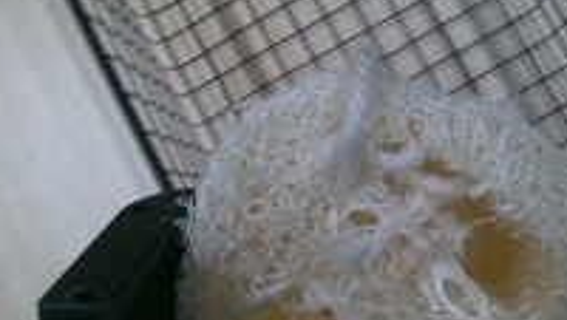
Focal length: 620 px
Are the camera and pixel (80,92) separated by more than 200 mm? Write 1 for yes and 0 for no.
1
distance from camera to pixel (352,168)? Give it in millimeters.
69
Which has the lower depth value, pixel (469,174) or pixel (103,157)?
pixel (469,174)
